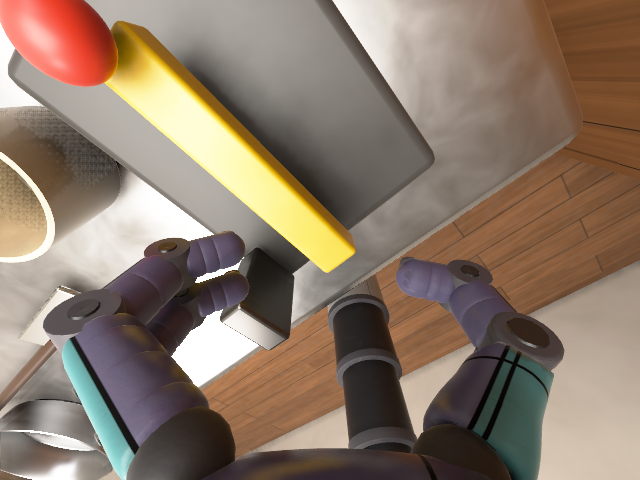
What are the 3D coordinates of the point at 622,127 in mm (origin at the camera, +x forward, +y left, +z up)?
(685, -771, 287)

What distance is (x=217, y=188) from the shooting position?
17.2 centimetres

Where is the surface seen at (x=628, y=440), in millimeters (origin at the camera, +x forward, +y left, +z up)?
(1043, -1199, -779)

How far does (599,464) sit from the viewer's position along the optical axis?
105.4cm

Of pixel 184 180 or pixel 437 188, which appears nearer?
pixel 184 180

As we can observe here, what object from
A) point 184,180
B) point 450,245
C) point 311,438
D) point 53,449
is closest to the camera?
point 184,180

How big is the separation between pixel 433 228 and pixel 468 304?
0.209m

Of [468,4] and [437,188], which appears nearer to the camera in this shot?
[468,4]

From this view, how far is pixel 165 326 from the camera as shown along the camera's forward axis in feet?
0.221

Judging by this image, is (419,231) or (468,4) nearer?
(468,4)

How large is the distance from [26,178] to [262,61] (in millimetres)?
146

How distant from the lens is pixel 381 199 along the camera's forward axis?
7.09 inches

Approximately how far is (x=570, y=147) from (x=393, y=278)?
2.766ft

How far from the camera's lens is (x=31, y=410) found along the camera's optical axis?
37.5 centimetres

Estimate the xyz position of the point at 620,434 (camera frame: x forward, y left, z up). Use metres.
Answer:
(1.065, -1.192, -0.772)

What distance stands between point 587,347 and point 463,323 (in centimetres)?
182.0

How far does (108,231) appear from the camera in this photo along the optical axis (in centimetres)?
25.4

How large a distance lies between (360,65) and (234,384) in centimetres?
210.5

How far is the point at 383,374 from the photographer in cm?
49.5

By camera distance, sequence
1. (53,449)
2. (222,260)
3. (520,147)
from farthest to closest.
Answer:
(53,449)
(520,147)
(222,260)

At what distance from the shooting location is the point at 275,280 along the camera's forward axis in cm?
18.5

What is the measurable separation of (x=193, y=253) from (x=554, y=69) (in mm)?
272

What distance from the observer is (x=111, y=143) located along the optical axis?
156 millimetres
